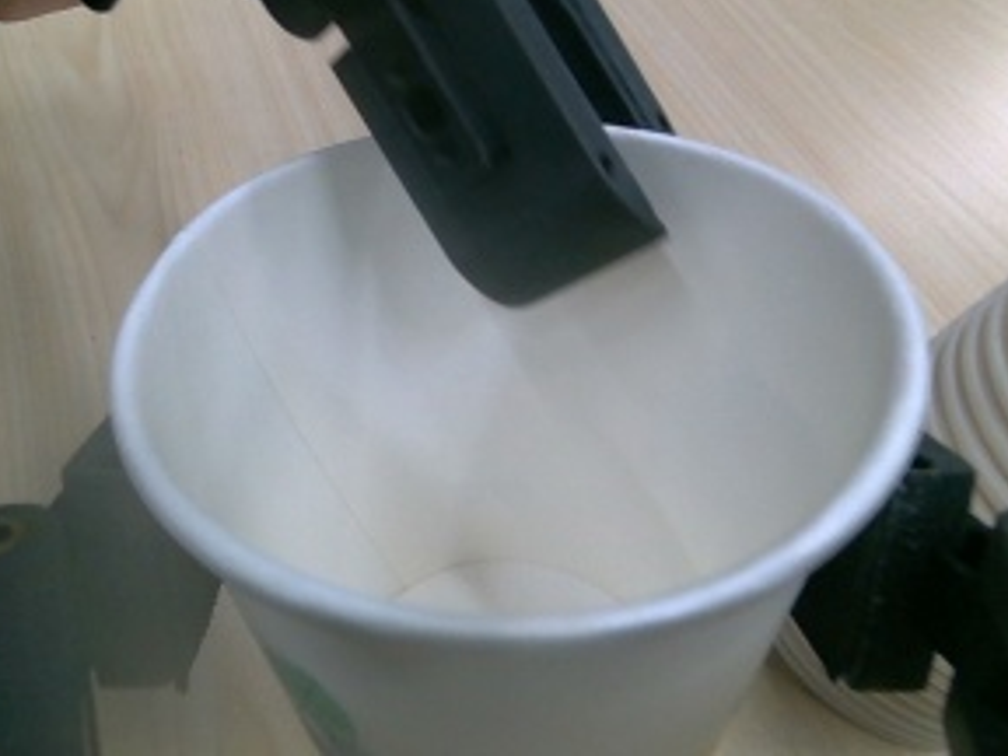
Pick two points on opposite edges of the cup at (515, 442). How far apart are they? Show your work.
Physical span: about 6.0 cm
Edges: (117, 442), (915, 442)
Span in pixels = 915 - 117 = 798 px
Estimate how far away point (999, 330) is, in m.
0.13
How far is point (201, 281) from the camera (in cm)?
7.7
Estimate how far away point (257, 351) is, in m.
0.08
